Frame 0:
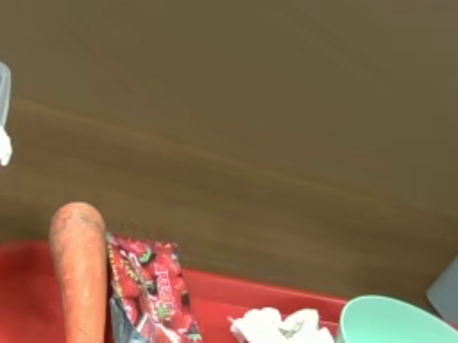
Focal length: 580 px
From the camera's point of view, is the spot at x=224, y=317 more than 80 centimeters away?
Nope
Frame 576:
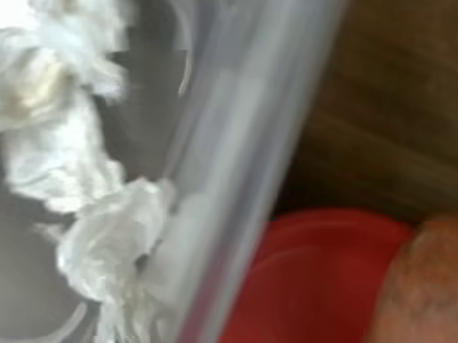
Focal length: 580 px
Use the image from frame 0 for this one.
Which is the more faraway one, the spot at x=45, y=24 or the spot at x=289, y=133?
The spot at x=289, y=133
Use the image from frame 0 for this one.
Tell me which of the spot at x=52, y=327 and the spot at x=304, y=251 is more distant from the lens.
The spot at x=304, y=251
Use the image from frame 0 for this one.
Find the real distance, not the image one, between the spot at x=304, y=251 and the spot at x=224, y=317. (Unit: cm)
~15.8 centimeters
